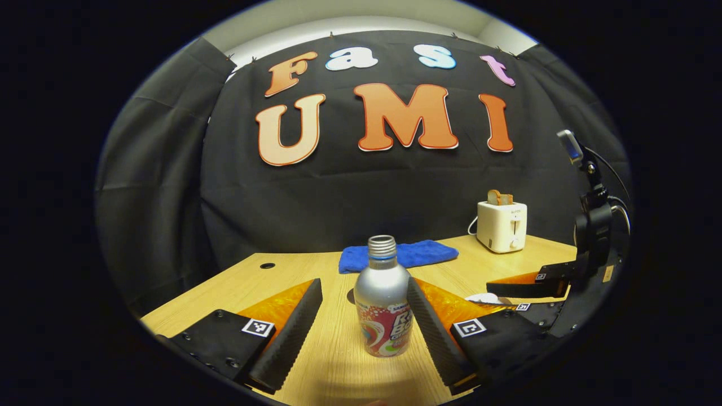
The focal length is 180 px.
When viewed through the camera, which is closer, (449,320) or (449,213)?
(449,320)

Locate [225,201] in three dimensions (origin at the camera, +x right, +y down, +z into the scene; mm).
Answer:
(-583, -25, 620)

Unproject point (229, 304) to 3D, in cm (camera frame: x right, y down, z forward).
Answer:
(-29.5, 25.0, 26.3)

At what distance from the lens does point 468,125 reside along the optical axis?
1.845 feet

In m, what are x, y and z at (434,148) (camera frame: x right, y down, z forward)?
(0.258, -0.229, 0.566)

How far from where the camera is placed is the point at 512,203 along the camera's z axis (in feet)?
1.401

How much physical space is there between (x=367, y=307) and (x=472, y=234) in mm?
636

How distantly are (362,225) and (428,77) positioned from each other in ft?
2.434

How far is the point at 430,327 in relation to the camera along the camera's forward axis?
0.079 metres

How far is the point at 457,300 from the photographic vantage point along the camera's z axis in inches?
3.80

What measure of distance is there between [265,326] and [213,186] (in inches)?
33.24

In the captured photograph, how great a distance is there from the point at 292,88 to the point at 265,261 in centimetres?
79.7

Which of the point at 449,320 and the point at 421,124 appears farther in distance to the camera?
the point at 421,124

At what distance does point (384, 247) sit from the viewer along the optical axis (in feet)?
0.490

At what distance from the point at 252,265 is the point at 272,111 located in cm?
67.7

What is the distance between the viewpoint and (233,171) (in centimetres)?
61.1

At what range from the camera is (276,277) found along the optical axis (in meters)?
0.440

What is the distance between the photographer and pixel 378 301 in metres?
0.135

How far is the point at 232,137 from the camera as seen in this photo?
59.9cm

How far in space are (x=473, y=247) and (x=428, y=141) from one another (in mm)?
434
